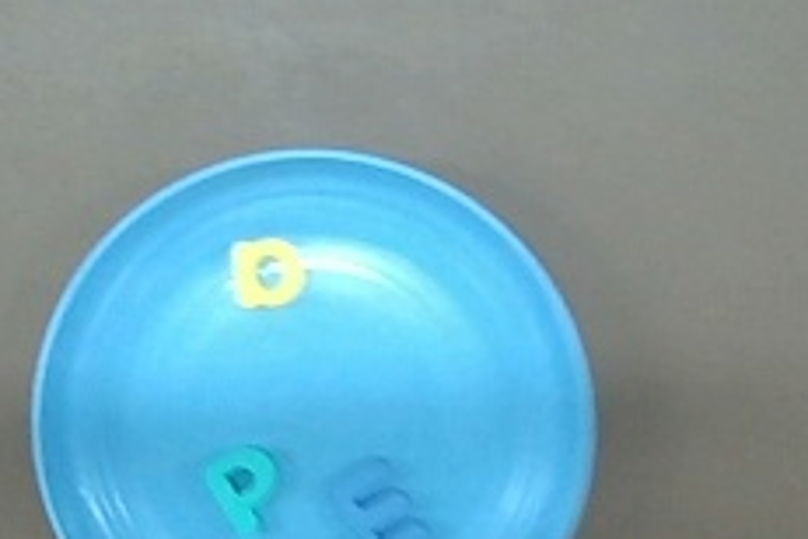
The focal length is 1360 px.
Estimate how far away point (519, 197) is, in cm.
48.7
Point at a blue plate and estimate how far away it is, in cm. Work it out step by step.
Location: (316, 386)
Opposite edges: (33, 425), (592, 425)
Size in pixels = 592 - 33 = 559 px
Real size: about 19.7 cm
Distance = focal length * real size / size in pixels = 1360 * 19.7 / 559 = 47.9 cm
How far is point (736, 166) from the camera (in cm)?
48.4
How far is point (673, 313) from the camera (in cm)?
49.3
